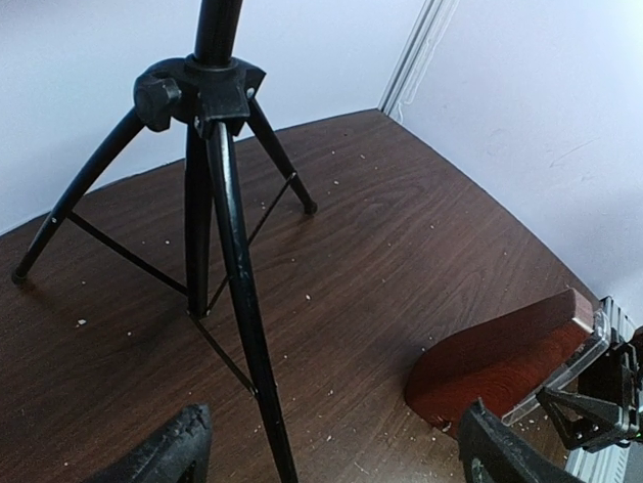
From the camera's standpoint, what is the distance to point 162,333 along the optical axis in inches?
12.20

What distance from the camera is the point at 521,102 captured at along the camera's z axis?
609mm

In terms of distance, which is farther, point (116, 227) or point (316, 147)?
point (316, 147)

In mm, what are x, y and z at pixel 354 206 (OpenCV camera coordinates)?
(50, -54, 520)

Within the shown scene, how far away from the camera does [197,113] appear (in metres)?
0.142

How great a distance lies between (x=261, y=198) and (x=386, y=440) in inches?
13.60

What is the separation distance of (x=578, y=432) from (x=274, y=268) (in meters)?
0.365

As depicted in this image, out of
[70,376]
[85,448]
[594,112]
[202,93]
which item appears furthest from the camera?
[594,112]

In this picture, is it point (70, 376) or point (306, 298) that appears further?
point (306, 298)

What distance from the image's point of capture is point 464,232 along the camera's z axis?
0.563 m

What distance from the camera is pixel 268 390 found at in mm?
181

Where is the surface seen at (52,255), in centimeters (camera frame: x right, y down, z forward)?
(-31.3, 1.4, 31.7)

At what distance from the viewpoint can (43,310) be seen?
0.276 meters

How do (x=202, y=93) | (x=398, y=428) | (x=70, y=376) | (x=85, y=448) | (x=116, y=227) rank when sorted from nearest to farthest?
(x=202, y=93), (x=85, y=448), (x=70, y=376), (x=398, y=428), (x=116, y=227)

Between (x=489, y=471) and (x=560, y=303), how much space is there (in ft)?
0.703

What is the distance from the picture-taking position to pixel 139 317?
31.2cm

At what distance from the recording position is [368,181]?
0.574m

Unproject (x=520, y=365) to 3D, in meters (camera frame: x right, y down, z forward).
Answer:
(0.162, 0.101, 0.235)

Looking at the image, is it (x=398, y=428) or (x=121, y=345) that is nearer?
(x=121, y=345)

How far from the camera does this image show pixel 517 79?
1.945ft

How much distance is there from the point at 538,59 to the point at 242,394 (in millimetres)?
774

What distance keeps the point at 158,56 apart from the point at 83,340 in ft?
1.091

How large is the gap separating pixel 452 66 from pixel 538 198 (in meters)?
0.358
